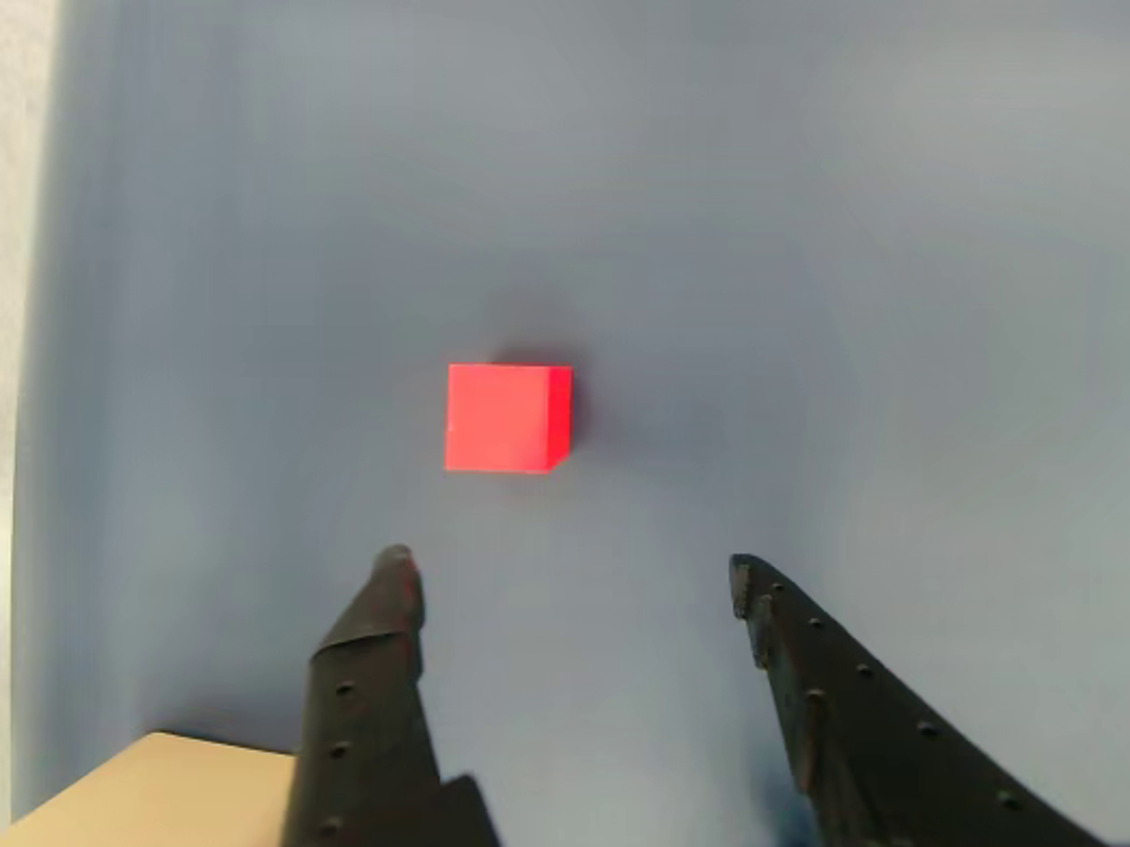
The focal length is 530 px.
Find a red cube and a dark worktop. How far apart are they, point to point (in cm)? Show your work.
Red cube: pixel (505, 417), depth ~ 14.8 cm
Dark worktop: pixel (928, 235), depth ~ 16.1 cm
Gap across the image ~ 13.6 cm
Depth gap = 16.1 - 14.8 = 1.3 cm
Straight-line distance = sqrt(gap across the image**2 + depth gap**2) = sqrt(13.6**2 + 1.3**2) = 13.7 cm
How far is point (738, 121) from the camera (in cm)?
16.5
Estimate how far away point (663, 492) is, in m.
0.171
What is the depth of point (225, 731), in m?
0.192
